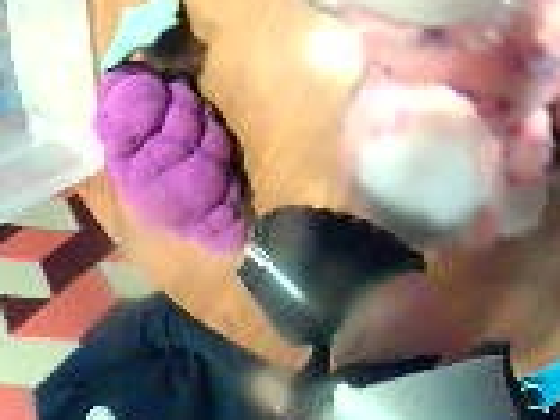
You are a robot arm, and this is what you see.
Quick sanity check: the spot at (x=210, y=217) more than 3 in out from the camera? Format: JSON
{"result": true}
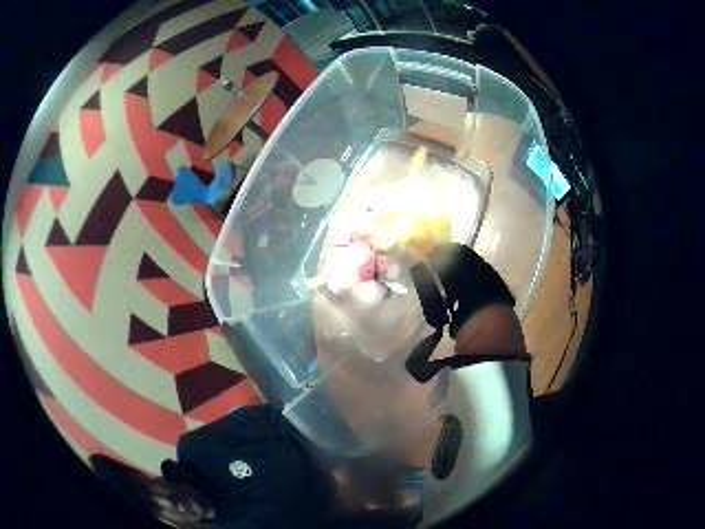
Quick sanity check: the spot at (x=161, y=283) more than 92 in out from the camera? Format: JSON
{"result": false}
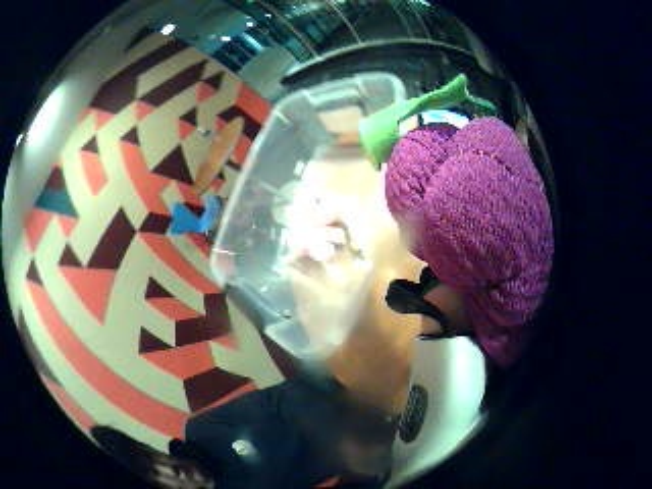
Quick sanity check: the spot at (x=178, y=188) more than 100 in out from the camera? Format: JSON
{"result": false}
